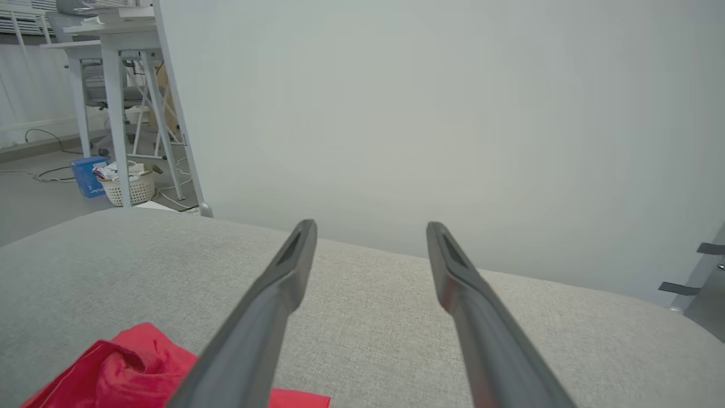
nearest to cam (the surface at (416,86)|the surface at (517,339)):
the surface at (517,339)
